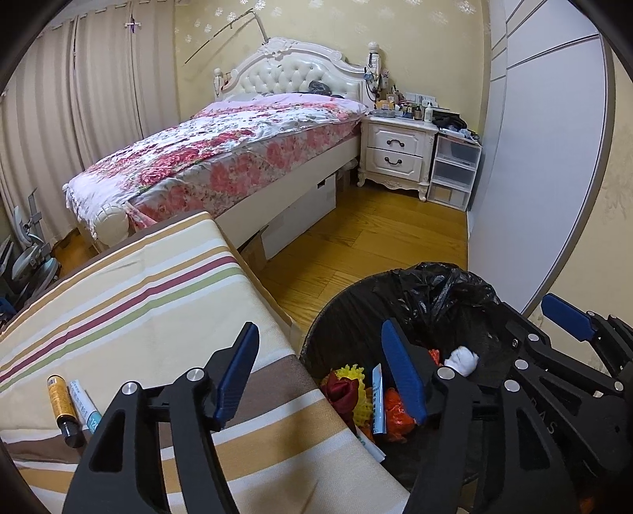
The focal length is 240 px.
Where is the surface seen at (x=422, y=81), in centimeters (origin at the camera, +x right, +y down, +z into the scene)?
(80.8, -145.1, 137.4)

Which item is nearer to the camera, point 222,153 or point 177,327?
point 177,327

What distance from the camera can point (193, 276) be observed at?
0.211m

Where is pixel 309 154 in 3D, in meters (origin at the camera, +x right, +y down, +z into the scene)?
(-0.051, -0.534, 1.080)

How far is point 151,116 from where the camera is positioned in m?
1.947

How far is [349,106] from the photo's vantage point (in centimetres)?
129.3

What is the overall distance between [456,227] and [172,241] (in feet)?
5.119

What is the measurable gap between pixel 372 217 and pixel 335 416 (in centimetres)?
143.6

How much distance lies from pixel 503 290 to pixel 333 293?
2.201 ft

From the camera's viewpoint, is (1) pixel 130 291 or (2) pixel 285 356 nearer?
(2) pixel 285 356

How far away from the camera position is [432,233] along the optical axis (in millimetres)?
1342

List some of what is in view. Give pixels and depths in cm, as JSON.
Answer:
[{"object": "floral bed", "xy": [222, 158], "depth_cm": 66.3}, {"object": "striped cushion", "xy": [131, 312], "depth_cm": 17.8}, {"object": "dark red cloth", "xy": [341, 392], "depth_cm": 21.0}]

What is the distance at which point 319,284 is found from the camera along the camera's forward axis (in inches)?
42.18

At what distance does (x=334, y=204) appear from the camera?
1.519 metres

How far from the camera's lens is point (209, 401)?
6.2 cm

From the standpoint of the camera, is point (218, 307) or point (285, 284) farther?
point (285, 284)

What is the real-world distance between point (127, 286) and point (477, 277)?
426mm

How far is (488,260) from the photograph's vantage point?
0.783m
